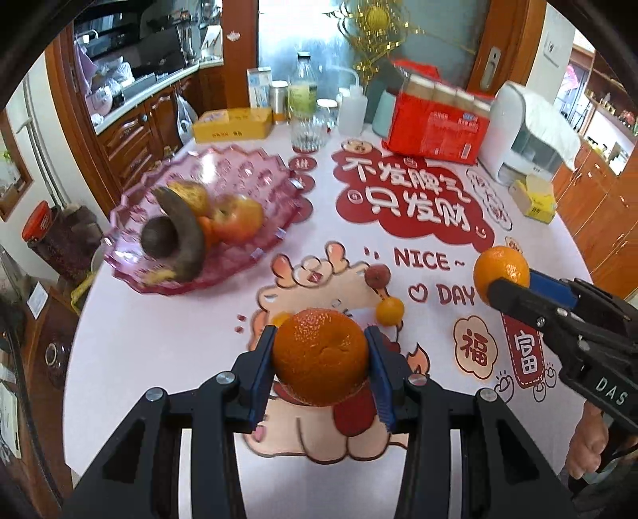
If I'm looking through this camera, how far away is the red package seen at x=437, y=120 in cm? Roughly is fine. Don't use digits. Forty-two centimetres.
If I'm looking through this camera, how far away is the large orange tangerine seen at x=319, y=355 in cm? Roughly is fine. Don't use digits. Nine centimetres.
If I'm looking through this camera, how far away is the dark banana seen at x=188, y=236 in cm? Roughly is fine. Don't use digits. Twenty-five centimetres.
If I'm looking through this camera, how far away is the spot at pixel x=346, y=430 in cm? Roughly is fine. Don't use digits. Twenty-one centimetres.
